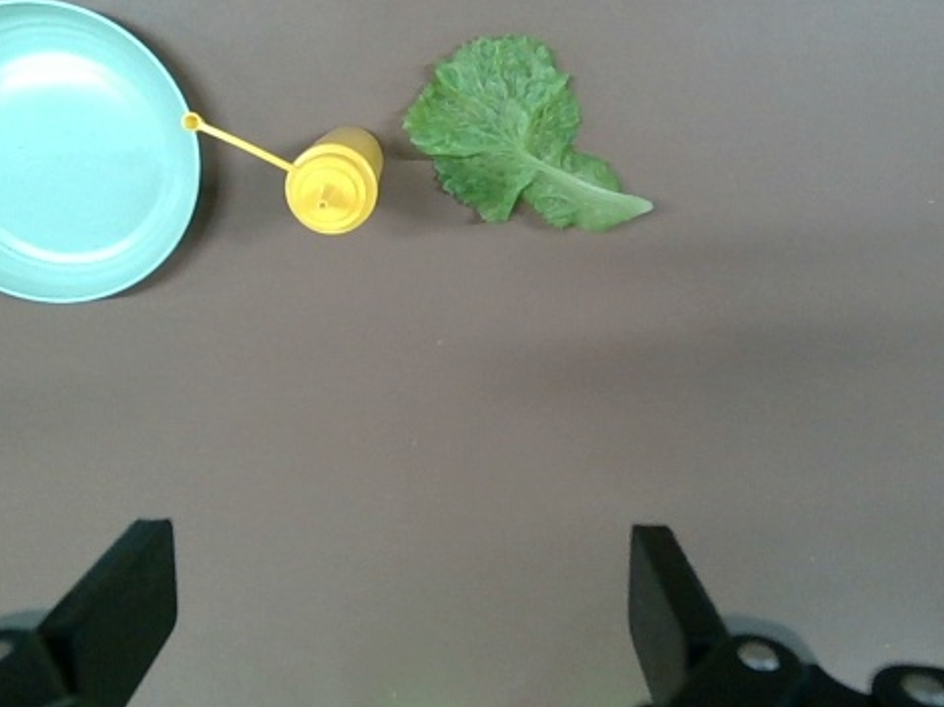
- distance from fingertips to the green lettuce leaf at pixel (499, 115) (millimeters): 393
